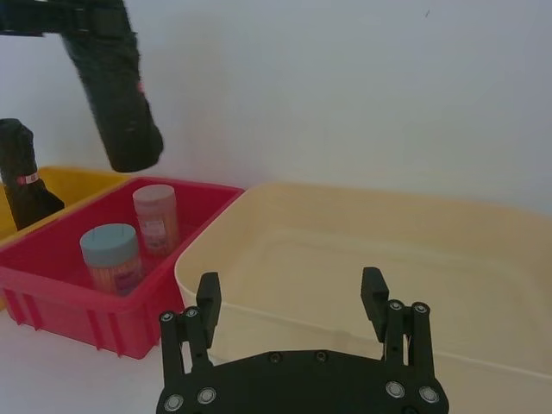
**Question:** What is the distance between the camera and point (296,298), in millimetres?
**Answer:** 369

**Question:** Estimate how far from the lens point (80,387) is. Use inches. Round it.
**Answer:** 11

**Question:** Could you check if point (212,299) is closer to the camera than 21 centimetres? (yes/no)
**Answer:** Yes

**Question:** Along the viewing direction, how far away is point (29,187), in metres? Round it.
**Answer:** 0.44

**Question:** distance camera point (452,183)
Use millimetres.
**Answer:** 407

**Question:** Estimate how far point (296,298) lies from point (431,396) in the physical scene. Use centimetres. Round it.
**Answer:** 28

